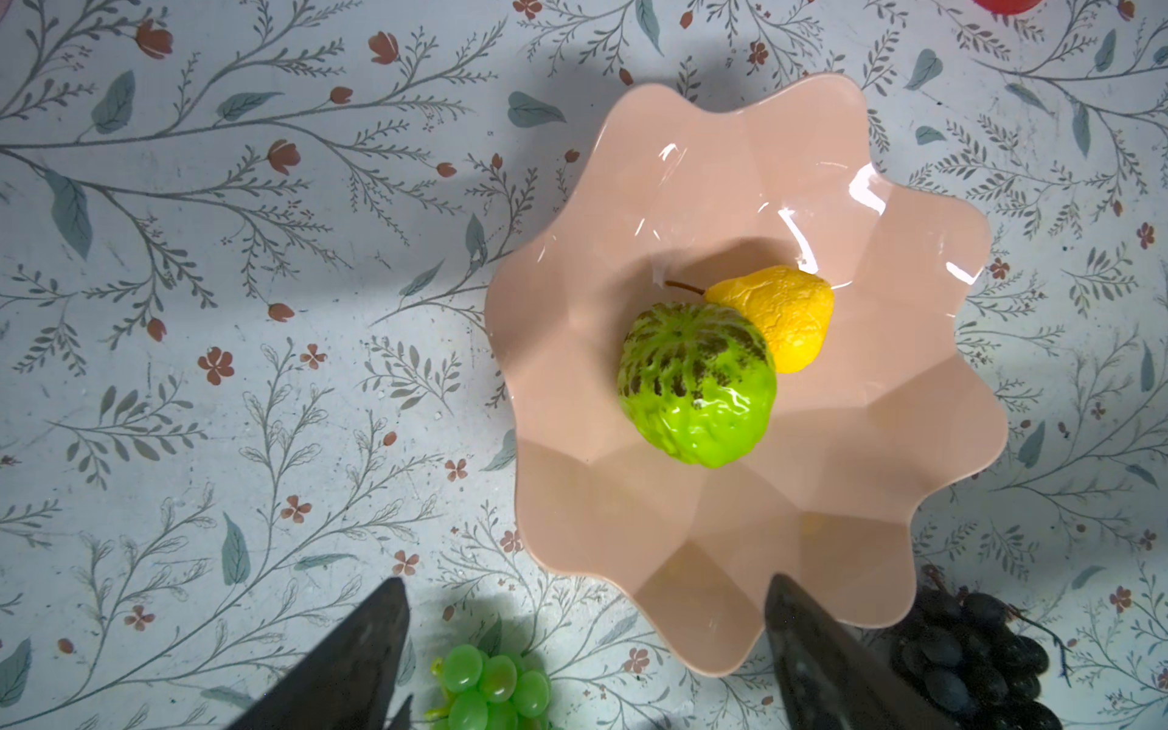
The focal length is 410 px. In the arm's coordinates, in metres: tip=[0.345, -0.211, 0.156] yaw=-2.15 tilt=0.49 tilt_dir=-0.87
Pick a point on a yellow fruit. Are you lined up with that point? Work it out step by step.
Yellow fruit: at (780, 297)
Spot straight below the gripper: (548, 487)
Error right in the image ≈ 0.113 m
Error up in the image ≈ 0.081 m
Image right, in the arm's axes = (cos(yaw), sin(yaw)) = (cos(-2.15), sin(-2.15)) = (-0.547, -0.837)
Image up, in the arm's axes = (-sin(yaw), cos(yaw)) = (0.837, -0.547)
Move = error right × image right + error up × image up = 0.113 × (-0.547, -0.837) + 0.081 × (0.837, -0.547) = (0.006, -0.139) m
Target = tip + move = (0.345, -0.211) + (0.006, -0.139) = (0.351, -0.350) m
Distance to move = √(0.006² + (-0.139)²) = 0.139 m
Lined up (within 0.02 m)? 0.139 ≥ 0.02, so no
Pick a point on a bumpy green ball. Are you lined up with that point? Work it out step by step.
Bumpy green ball: at (695, 378)
Spot straight below the gripper: (548, 487)
Error right in the image ≈ 0.057 m
Error up in the image ≈ 0.046 m
Image right, in the arm's axes = (cos(yaw), sin(yaw)) = (cos(-2.15), sin(-2.15)) = (-0.547, -0.837)
Image up, in the arm's axes = (-sin(yaw), cos(yaw)) = (0.837, -0.547)
Move = error right × image right + error up × image up = 0.057 × (-0.547, -0.837) + 0.046 × (0.837, -0.547) = (0.007, -0.073) m
Target = tip + move = (0.345, -0.211) + (0.007, -0.073) = (0.352, -0.284) m
Distance to move = √(0.007² + (-0.073)²) = 0.073 m
Lined up (within 0.02 m)? 0.073 ≥ 0.02, so no
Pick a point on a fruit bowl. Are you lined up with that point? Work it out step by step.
Fruit bowl: at (707, 196)
Spot straight below the gripper: (548, 487)
Error right in the image ≈ 0.082 m
Error up in the image ≈ 0.132 m
Image right, in the arm's axes = (cos(yaw), sin(yaw)) = (cos(-2.15), sin(-2.15)) = (-0.547, -0.837)
Image up, in the arm's axes = (-sin(yaw), cos(yaw)) = (0.837, -0.547)
Move = error right × image right + error up × image up = 0.082 × (-0.547, -0.837) + 0.132 × (0.837, -0.547) = (0.066, -0.141) m
Target = tip + move = (0.345, -0.211) + (0.066, -0.141) = (0.411, -0.352) m
Distance to move = √(0.066² + (-0.141)²) = 0.156 m
Lined up (within 0.02 m)? 0.156 ≥ 0.02, so no
